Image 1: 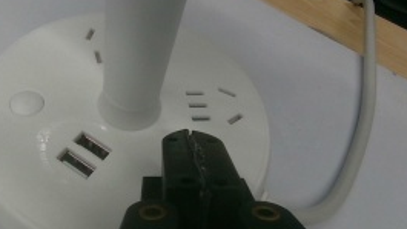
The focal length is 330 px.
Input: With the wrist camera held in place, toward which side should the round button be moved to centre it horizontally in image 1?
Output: right
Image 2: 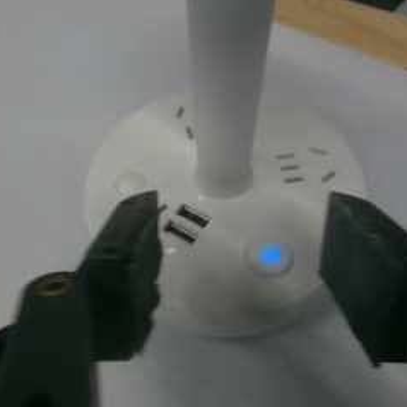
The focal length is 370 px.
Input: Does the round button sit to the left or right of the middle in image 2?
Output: right
